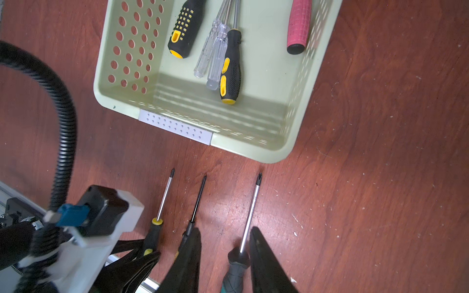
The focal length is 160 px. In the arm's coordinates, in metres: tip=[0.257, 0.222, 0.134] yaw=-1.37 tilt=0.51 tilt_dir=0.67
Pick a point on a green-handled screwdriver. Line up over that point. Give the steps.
Green-handled screwdriver: at (238, 257)
Spot straight below the gripper: (253, 185)
Gap right in the picture ≈ -0.017 m
Gap up in the picture ≈ -0.084 m
Picture right, in the arm's axes = (cos(yaw), sin(yaw)) = (cos(-1.37), sin(-1.37)) = (0.199, -0.980)
Picture up, in the arm's axes = (-sin(yaw), cos(yaw)) = (0.980, 0.199)
Move = gap right × picture right + gap up × picture up = -0.017 × (0.199, -0.980) + (-0.084) × (0.980, 0.199) = (-0.086, 0.000) m
Goal = tip + move = (0.257, 0.222) + (-0.086, 0.000) = (0.171, 0.222) m
Length of the move = √((-0.086)² + 0.000²) = 0.086 m
Already lined up (within 0.02 m)? 0.086 ≥ 0.02, so no
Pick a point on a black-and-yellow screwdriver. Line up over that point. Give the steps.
Black-and-yellow screwdriver: at (189, 19)
Spot straight below the gripper: (253, 185)
Gap right in the picture ≈ -0.079 m
Gap up in the picture ≈ 0.197 m
Picture right, in the arm's axes = (cos(yaw), sin(yaw)) = (cos(-1.37), sin(-1.37)) = (0.199, -0.980)
Picture up, in the arm's axes = (-sin(yaw), cos(yaw)) = (0.980, 0.199)
Move = gap right × picture right + gap up × picture up = -0.079 × (0.199, -0.980) + 0.197 × (0.980, 0.199) = (0.177, 0.117) m
Goal = tip + move = (0.257, 0.222) + (0.177, 0.117) = (0.434, 0.339) m
Length of the move = √(0.177² + 0.117²) = 0.212 m
Already lined up (within 0.02 m)? 0.212 ≥ 0.02, so no
